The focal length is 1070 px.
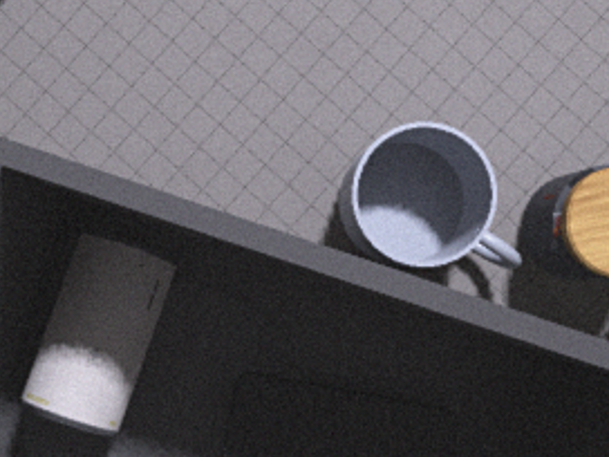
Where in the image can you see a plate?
[169, 446]

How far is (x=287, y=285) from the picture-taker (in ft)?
2.474

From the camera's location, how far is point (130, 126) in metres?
0.754

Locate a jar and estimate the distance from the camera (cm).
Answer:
(601, 225), 67.1 cm

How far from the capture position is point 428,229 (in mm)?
761

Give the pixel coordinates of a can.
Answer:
(99, 332)

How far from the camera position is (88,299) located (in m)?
0.663
